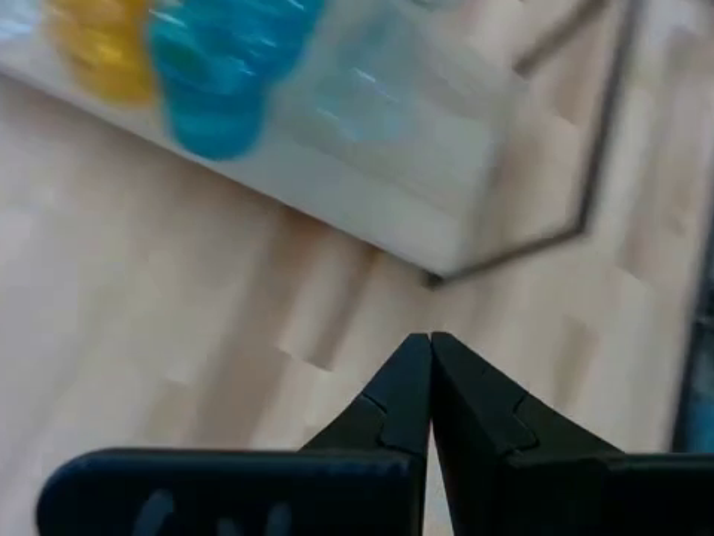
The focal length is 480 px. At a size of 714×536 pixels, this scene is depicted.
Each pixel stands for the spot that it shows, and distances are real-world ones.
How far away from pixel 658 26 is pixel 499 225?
0.35 meters

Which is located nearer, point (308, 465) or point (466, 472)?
point (308, 465)

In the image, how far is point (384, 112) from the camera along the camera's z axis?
369 mm

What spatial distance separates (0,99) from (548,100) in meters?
0.46

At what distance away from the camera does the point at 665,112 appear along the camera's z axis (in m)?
0.52

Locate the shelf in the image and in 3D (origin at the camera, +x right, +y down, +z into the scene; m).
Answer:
(402, 164), at (0.035, -0.078, 0.364)

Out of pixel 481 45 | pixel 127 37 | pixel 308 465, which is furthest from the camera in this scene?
pixel 481 45

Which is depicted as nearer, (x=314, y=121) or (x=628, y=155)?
(x=314, y=121)

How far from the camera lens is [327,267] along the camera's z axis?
0.38 meters

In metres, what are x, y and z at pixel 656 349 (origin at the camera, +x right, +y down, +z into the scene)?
(0.290, 0.078, 0.444)

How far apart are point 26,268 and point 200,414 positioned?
14.8 centimetres

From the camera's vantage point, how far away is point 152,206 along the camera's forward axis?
14.02 inches

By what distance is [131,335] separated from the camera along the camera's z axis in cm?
33.5

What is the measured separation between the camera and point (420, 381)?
0.08m

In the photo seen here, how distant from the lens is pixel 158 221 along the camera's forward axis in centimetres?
35.5

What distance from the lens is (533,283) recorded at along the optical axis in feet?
1.39

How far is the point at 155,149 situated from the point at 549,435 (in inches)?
14.43

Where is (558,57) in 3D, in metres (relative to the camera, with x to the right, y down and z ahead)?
(0.211, -0.221, 0.490)
